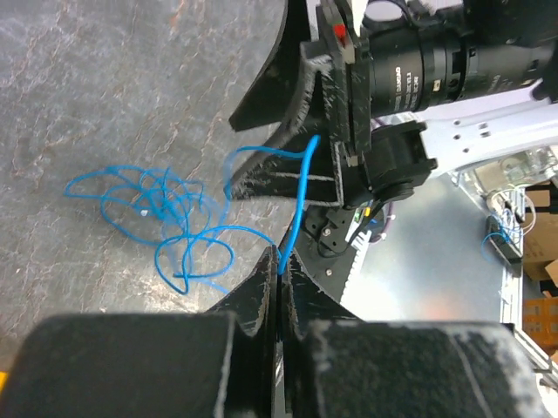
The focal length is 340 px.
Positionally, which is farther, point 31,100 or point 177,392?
point 31,100

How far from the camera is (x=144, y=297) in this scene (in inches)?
12.73

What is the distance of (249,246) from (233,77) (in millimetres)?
234

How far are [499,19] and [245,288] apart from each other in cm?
17.1

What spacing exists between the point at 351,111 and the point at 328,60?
0.037 metres

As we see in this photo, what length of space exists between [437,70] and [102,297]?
31.5cm

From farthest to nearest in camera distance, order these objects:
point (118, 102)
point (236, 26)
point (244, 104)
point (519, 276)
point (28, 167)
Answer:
1. point (519, 276)
2. point (236, 26)
3. point (118, 102)
4. point (28, 167)
5. point (244, 104)

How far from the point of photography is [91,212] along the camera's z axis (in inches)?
12.51

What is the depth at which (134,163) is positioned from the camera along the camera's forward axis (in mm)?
354

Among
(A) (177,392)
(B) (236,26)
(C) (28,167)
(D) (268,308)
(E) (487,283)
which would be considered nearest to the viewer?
(A) (177,392)

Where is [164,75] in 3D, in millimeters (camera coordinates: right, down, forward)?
(-143, -160, 403)

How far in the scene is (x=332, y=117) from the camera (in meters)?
0.170

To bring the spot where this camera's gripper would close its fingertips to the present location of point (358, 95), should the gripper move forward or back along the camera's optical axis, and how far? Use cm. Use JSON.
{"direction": "forward", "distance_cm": 2.5}

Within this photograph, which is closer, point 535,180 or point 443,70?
point 443,70

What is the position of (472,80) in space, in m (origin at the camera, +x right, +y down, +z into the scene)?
(0.107, -0.074, 0.193)

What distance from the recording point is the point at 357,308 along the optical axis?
0.471 meters

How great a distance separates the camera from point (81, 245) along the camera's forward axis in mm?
306

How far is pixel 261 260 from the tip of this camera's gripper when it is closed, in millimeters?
25

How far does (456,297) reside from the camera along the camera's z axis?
2.018 feet

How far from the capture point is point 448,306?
595 mm

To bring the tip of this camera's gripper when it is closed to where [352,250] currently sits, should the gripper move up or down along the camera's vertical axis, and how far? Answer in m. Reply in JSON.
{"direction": "down", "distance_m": 0.039}

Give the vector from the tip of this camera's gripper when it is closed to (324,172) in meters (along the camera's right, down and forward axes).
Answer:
(0.027, -0.042, 0.062)

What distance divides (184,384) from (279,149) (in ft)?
0.589

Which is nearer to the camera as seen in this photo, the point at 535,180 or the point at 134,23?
the point at 134,23

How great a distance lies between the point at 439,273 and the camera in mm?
607

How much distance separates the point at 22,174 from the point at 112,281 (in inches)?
4.77

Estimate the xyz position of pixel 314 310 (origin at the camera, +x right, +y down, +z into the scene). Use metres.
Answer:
(0.007, 0.024, 0.080)
